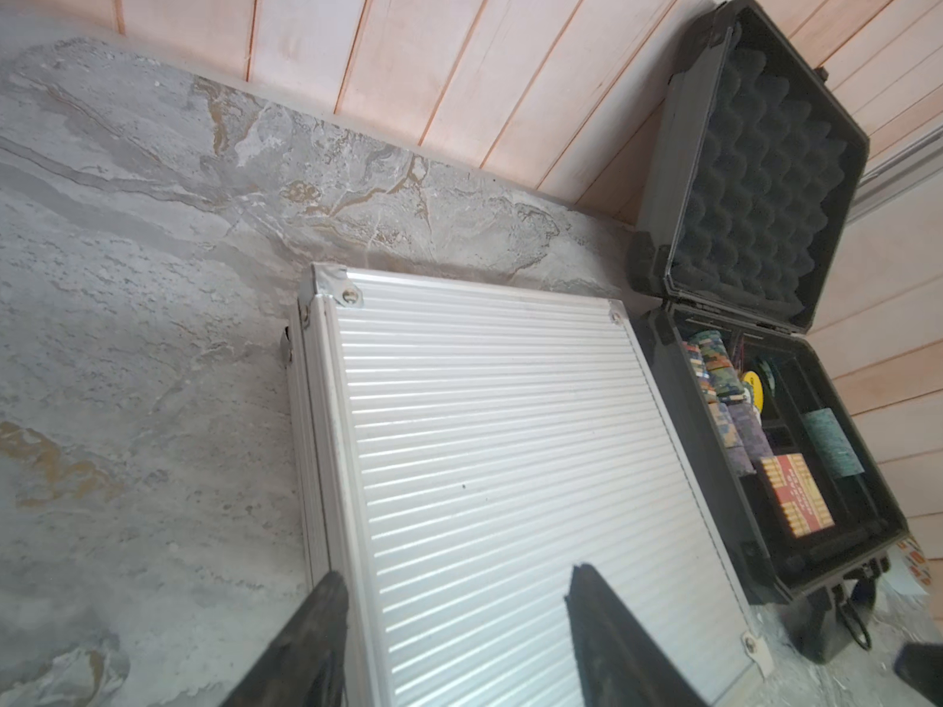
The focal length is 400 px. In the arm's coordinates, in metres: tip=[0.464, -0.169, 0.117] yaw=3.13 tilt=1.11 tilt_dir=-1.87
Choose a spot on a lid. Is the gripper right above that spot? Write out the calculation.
Lid: at (517, 458)
Going straight down, the gripper lands at: (397, 595)
Gap right in the image ~ 0.049 m
Gap up in the image ~ 0.050 m
Image right, in the arm's axes = (cos(yaw), sin(yaw)) = (cos(3.13), sin(3.13)) = (-1.000, 0.012)
Image up, in the arm's axes = (-sin(yaw), cos(yaw)) = (-0.012, -1.000)
Move = gap right * image right + gap up * image up = 0.049 * (-1.000, 0.012) + 0.050 * (-0.012, -1.000) = (-0.050, -0.049) m
Goal = tip + move = (0.464, -0.169) + (-0.050, -0.049) = (0.414, -0.218) m
Length of the move = sqrt((-0.050)**2 + (-0.049)**2) = 0.070 m
Lined up (within 0.02 m)? 0.070 >= 0.02, so no
